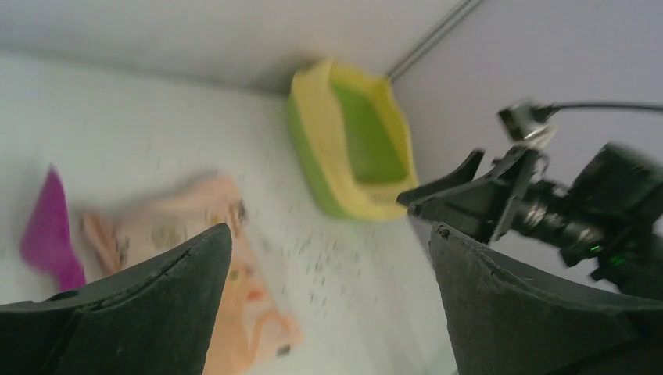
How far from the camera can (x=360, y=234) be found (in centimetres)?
73.4

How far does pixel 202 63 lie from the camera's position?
62.3 centimetres

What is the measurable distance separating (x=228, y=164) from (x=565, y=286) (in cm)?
57.4

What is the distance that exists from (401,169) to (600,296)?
0.737 meters

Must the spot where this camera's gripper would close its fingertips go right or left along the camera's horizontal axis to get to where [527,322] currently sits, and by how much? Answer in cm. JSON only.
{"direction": "right", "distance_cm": 4.5}

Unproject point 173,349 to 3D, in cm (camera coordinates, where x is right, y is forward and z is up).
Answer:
(-4.6, 9.5, -4.6)

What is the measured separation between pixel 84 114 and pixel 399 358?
0.661 metres

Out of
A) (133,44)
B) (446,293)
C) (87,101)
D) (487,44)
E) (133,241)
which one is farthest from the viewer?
(487,44)

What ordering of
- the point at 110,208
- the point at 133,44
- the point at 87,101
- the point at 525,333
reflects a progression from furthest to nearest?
the point at 133,44 → the point at 87,101 → the point at 110,208 → the point at 525,333

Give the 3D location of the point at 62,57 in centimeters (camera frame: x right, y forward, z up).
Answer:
(-40.0, 49.1, 19.4)

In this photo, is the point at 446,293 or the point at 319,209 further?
the point at 319,209

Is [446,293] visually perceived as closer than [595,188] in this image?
Yes

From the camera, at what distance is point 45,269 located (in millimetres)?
340

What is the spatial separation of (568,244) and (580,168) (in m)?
0.436

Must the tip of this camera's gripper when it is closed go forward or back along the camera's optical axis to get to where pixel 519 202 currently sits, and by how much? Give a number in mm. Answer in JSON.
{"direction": "forward", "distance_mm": 165}

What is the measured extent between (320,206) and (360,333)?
0.250m

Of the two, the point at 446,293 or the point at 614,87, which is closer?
the point at 446,293

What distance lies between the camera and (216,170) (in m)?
0.572

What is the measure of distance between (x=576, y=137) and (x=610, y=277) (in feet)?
1.512

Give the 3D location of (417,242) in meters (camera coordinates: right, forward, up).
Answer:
(0.219, 0.868, -0.138)

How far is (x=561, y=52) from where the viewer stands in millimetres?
684

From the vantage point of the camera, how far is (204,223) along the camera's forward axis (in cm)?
46.5

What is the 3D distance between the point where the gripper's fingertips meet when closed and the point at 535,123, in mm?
294

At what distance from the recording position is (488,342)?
0.306ft

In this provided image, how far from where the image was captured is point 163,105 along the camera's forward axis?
56.5 cm

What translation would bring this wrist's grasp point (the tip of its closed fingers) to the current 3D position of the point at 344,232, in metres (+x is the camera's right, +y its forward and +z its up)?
(0.025, 0.556, -0.073)

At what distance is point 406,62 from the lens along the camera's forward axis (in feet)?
2.961
